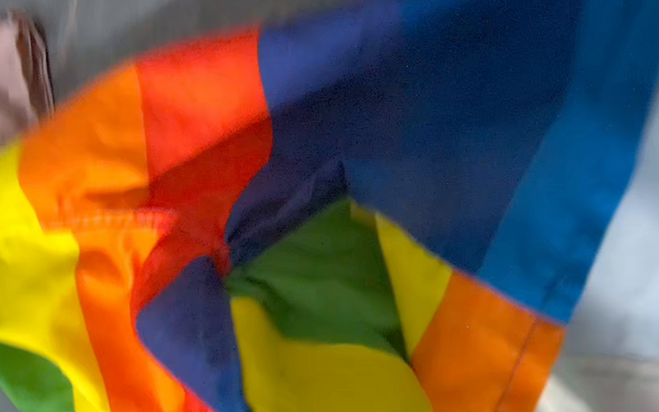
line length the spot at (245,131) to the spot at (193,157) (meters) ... 0.033
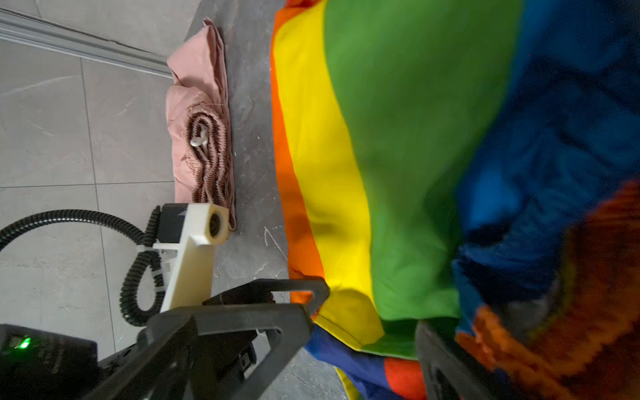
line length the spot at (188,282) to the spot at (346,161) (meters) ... 0.148
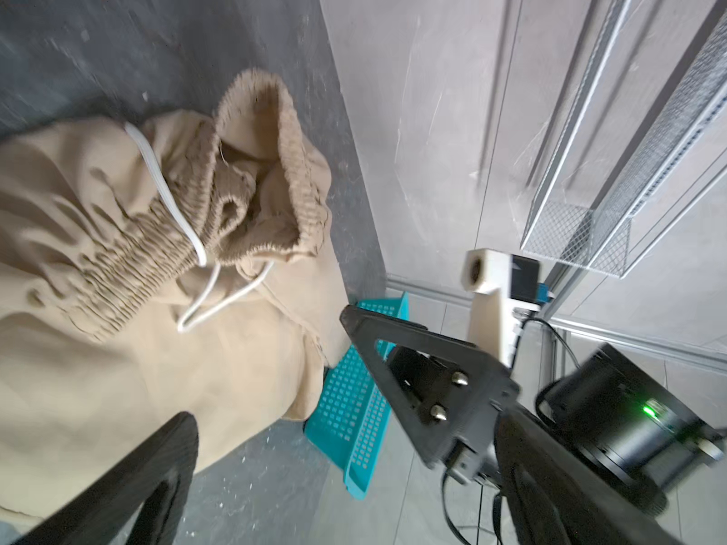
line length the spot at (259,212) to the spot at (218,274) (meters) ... 0.067
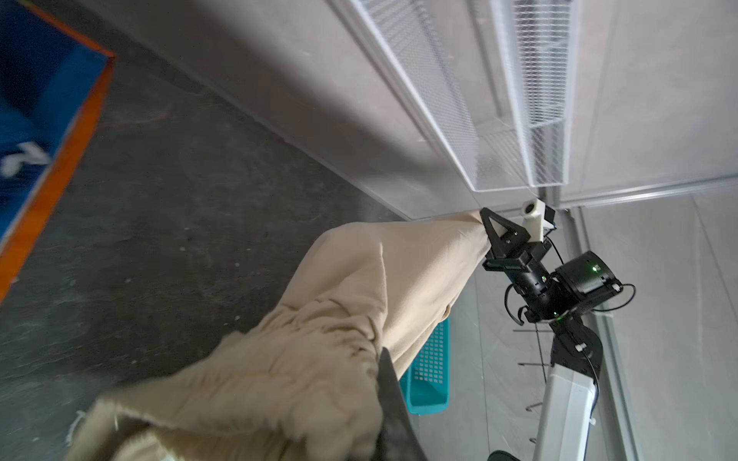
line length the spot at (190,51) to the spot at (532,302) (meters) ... 0.623
